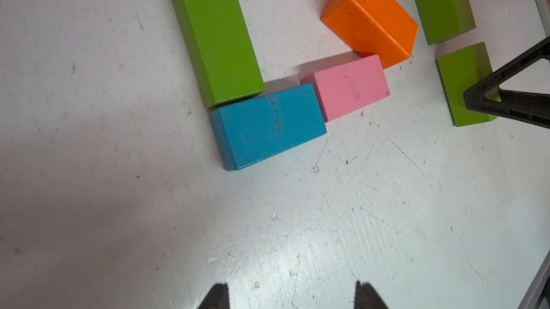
the blue block seen at column 259, row 126 width (centimeters) = 2.8
the blue block seen at column 259, row 126 distance to camera (centimeters) = 14.8
real distance the blue block seen at column 259, row 126 to the pink block seen at column 351, row 85 (centimeters) = 7.0
